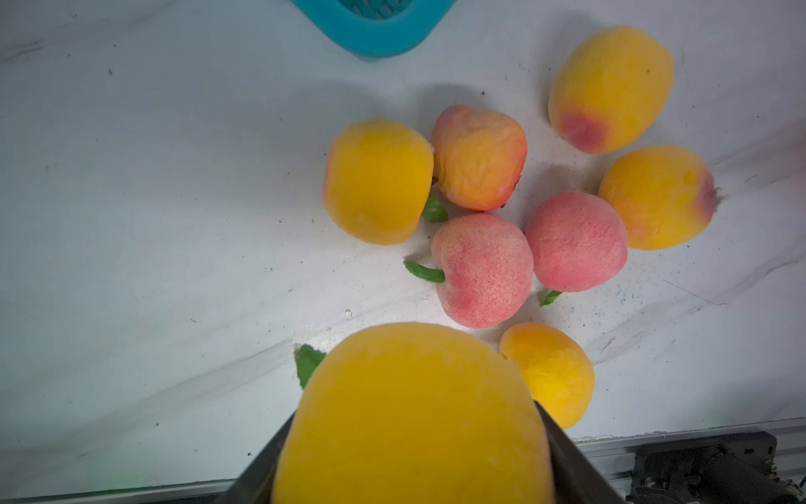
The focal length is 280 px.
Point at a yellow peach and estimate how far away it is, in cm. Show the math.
Location: (611, 90)
Edge pixels: (568, 58), (653, 121)
Span in pixels = √((653 − 568)² + (121 − 58)²) = 106 px
True span ≈ 7.3 cm
Distance from the camera = focal length × true span ÷ span in pixels = 280 × 7.3 ÷ 106 = 19.3 cm
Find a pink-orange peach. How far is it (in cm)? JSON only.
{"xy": [575, 228], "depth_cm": 20.5}
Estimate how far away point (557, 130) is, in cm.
23.7
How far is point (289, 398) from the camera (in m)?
0.24
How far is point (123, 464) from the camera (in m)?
0.23
